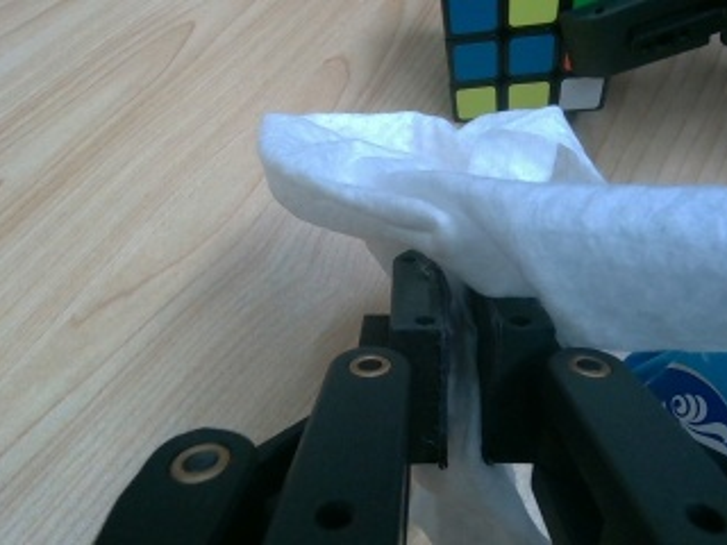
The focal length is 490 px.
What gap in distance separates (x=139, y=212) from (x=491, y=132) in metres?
0.117

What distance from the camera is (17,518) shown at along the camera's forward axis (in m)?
0.127

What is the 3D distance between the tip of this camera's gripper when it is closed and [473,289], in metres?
0.018

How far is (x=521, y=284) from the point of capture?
0.089m

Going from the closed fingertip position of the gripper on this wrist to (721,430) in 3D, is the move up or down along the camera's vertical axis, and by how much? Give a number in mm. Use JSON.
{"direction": "down", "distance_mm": 24}

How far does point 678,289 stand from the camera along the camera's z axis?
0.248ft

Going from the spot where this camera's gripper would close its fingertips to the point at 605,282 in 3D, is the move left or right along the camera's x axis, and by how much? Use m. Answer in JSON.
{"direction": "right", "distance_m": 0.022}

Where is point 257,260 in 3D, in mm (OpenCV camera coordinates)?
(-33, -4, 161)

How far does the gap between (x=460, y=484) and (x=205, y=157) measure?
140 mm

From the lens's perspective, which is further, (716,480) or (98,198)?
(98,198)

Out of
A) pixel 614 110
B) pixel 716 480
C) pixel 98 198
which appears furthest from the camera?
pixel 614 110

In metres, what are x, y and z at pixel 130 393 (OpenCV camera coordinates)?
(-0.064, 0.033, 0.141)

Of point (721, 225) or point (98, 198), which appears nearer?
point (721, 225)

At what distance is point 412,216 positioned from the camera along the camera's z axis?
0.094 metres

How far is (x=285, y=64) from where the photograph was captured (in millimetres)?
203

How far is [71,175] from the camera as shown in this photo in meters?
0.175

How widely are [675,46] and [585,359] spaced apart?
0.122 metres

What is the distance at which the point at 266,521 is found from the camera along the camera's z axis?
0.063m

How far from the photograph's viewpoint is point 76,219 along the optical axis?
0.167m

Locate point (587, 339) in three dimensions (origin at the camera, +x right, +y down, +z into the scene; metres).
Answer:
(0.041, 0.012, 0.087)

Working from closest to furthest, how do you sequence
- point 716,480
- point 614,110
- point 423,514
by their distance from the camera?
point 716,480 → point 423,514 → point 614,110

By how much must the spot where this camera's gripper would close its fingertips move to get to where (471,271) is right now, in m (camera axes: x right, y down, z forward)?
(0.001, -0.008, -0.020)

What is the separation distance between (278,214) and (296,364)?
2.07 inches

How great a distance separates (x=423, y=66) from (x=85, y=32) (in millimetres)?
138

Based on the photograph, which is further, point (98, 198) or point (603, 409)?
point (98, 198)

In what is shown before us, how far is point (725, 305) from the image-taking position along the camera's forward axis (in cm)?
7.3

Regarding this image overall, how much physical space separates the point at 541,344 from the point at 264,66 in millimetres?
170
